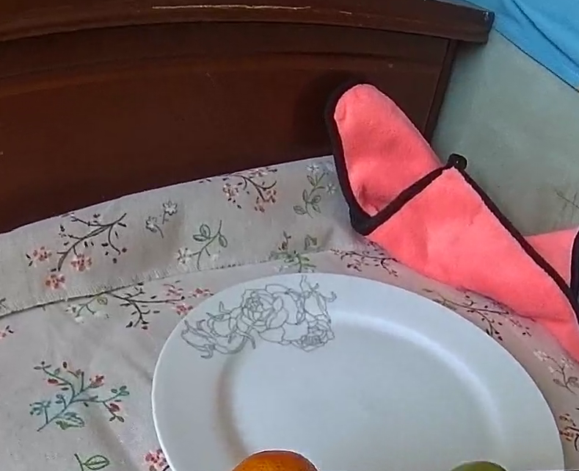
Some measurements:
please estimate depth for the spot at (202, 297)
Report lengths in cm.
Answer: 31.4 cm
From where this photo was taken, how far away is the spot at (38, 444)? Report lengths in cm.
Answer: 20.9 cm
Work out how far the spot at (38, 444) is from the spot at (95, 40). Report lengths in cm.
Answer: 21.1 cm
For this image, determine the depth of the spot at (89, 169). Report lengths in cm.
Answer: 32.0 cm
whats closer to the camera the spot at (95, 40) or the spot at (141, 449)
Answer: The spot at (141, 449)
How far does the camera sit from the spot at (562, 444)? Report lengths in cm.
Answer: 26.1 cm
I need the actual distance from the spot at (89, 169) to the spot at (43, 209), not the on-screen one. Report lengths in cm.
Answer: 3.8 cm
